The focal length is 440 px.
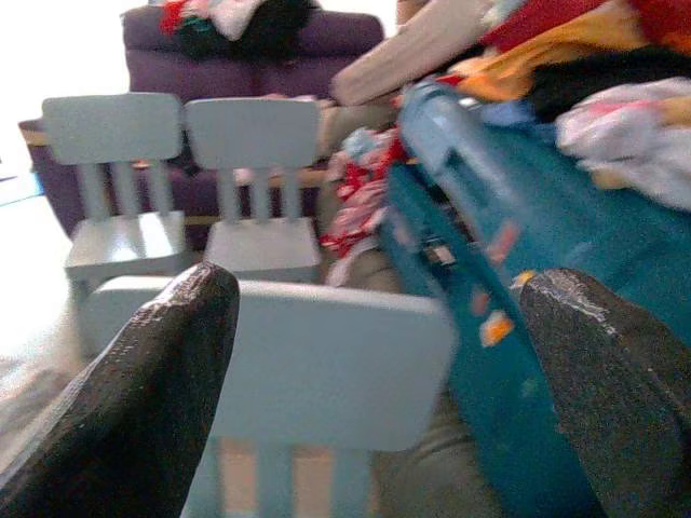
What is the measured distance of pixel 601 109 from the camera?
44.4 centimetres

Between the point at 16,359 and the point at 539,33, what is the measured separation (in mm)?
1410

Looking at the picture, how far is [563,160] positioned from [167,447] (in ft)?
1.64

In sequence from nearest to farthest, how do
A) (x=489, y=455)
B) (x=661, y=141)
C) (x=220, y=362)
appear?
(x=220, y=362), (x=661, y=141), (x=489, y=455)

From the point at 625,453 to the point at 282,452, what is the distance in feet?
1.65

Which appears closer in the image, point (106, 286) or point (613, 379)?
point (613, 379)

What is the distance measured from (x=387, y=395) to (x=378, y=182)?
599 mm

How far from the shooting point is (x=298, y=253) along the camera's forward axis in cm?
117.5

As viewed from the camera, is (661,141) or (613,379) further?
(661,141)

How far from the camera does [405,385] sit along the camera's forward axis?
0.46 metres

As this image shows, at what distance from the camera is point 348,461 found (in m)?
0.52

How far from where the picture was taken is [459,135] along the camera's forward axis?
0.58 meters

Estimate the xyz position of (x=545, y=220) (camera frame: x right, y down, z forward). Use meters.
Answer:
(0.181, -0.031, 0.397)

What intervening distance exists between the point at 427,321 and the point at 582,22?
42.4cm

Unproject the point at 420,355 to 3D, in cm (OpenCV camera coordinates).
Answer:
(7.4, 10.2, 44.1)

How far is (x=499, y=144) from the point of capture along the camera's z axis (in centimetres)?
52.1

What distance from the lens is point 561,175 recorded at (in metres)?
0.45

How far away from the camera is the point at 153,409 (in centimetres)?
6.1

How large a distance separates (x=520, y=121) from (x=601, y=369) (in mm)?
518

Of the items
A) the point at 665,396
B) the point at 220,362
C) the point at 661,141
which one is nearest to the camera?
the point at 665,396

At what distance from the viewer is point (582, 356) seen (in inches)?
3.08

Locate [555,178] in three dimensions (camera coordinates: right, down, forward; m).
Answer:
(0.212, -0.077, 0.443)

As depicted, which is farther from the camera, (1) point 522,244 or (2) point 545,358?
(1) point 522,244
